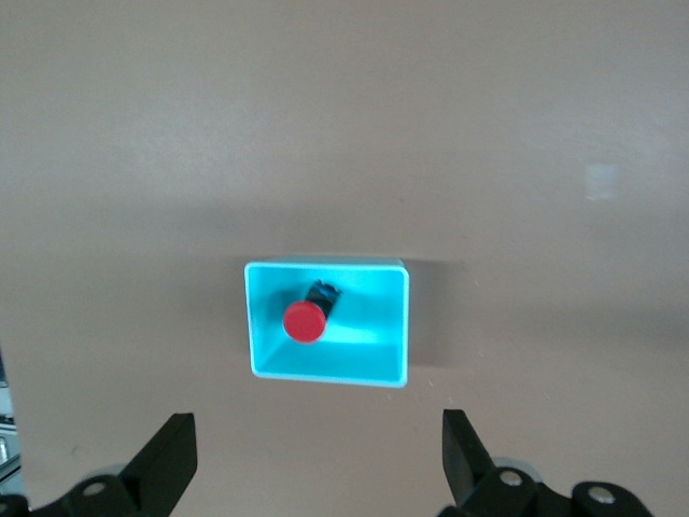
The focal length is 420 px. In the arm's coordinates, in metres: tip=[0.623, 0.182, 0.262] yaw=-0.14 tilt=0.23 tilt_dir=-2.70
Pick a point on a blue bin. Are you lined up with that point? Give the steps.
Blue bin: at (362, 347)
Going straight down, the gripper lands at: (387, 270)
Offset right in the picture ≈ -0.026 m
Offset up in the picture ≈ -0.080 m
Picture right, in the arm's axes = (cos(yaw), sin(yaw)) = (cos(-0.14), sin(-0.14)) = (0.990, -0.140)
Picture up, in the arm's axes = (-sin(yaw), cos(yaw)) = (0.140, 0.990)
Move = offset right × picture right + offset up × picture up = -0.026 × (0.990, -0.140) + (-0.080) × (0.140, 0.990) = (-0.037, -0.076) m
New position = tip + move = (0.623, 0.182) + (-0.037, -0.076) = (0.586, 0.106) m
Length of the move = √((-0.037)² + (-0.076)²) = 0.085 m
Lined up (within 0.02 m)? 0.085 ≥ 0.02, so no
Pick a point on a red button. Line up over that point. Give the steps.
Red button: at (305, 318)
Going straight down, the gripper lands at: (387, 270)
Offset right in the picture ≈ -0.064 m
Offset up in the picture ≈ -0.027 m
Picture right, in the arm's axes = (cos(yaw), sin(yaw)) = (cos(-0.14), sin(-0.14)) = (0.990, -0.140)
Picture up, in the arm's axes = (-sin(yaw), cos(yaw)) = (0.140, 0.990)
Move = offset right × picture right + offset up × picture up = -0.064 × (0.990, -0.140) + (-0.027) × (0.140, 0.990) = (-0.067, -0.018) m
New position = tip + move = (0.623, 0.182) + (-0.067, -0.018) = (0.556, 0.164) m
Length of the move = √((-0.067)² + (-0.018)²) = 0.069 m
Already lined up (within 0.02 m)? 0.069 ≥ 0.02, so no
